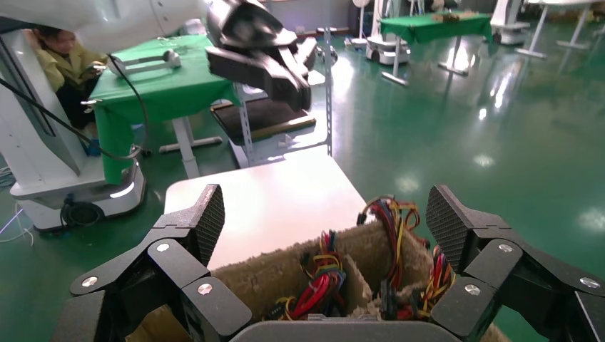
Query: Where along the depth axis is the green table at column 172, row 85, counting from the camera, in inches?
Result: approx. 52 in
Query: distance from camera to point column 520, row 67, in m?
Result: approx. 4.38 m
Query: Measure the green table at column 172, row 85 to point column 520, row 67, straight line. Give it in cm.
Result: approx. 487 cm
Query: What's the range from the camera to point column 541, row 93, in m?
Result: approx. 3.53 m
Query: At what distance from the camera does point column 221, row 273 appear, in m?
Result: approx. 0.41 m
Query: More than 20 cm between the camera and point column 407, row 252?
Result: yes
